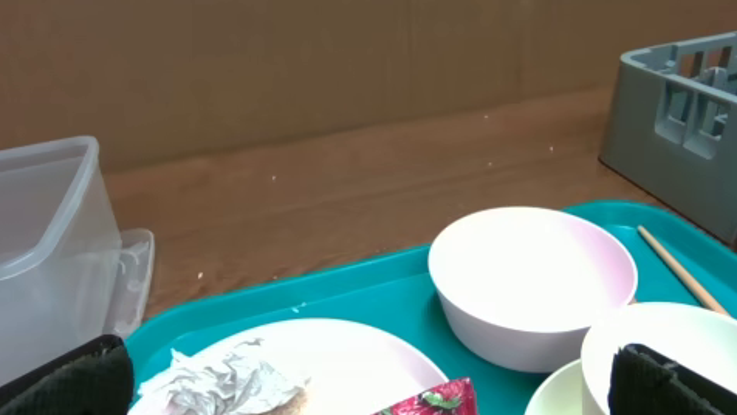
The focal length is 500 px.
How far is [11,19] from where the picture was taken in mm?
493

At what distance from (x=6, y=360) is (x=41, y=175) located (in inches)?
6.70

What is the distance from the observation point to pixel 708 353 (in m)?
0.20

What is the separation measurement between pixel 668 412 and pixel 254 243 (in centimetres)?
38.4

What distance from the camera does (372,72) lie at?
0.59 m

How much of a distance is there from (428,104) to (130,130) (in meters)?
0.35

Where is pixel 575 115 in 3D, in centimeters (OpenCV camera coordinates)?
(25.0, -11.1, 59.8)

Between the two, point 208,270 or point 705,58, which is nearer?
point 208,270

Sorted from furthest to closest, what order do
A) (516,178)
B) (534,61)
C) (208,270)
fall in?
(534,61), (516,178), (208,270)

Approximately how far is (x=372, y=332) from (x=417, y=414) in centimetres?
10.2

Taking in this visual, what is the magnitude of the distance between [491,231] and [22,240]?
39.2 centimetres

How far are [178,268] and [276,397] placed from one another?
7.79 inches

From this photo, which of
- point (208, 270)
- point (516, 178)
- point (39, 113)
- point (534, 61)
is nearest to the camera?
point (208, 270)

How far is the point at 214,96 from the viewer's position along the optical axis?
572mm

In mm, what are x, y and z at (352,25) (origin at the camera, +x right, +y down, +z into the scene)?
(-18, -207, 563)

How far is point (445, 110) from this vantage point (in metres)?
0.64

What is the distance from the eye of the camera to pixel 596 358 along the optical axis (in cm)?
19.1

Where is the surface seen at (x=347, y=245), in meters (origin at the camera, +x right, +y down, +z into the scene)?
(-0.017, 0.031, 0.420)

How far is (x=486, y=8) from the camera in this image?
0.58 m

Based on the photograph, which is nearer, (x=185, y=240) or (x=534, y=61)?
(x=185, y=240)

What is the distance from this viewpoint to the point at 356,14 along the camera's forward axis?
558 millimetres

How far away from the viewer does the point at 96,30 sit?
0.51m
